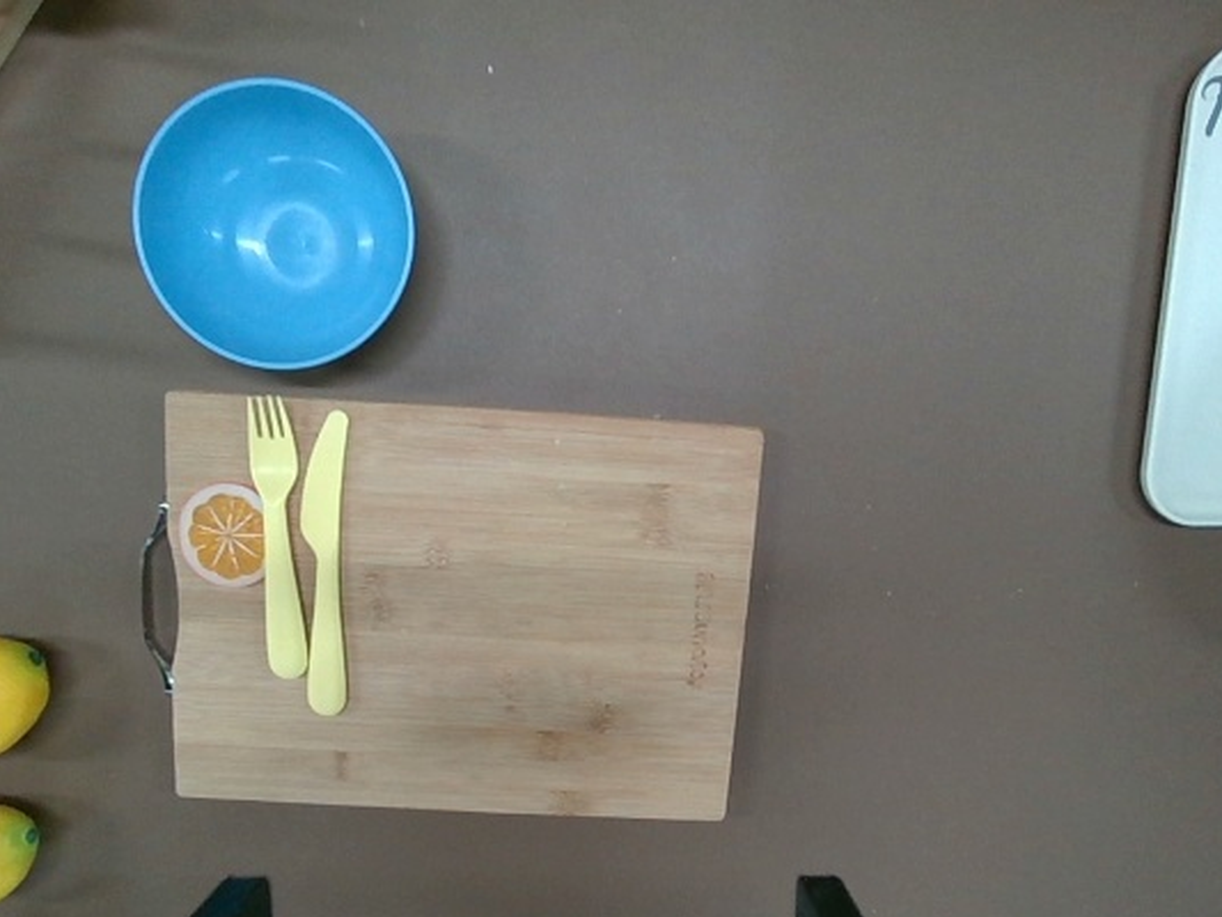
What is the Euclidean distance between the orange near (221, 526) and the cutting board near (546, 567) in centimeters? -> roughly 18.1 centimetres
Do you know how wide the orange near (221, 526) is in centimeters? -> The orange near (221, 526): about 4.6 centimetres.
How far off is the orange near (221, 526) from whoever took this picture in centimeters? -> Roughly 48.8 centimetres from the viewpoint.
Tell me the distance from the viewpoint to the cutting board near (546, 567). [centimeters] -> Around 50.5 centimetres.
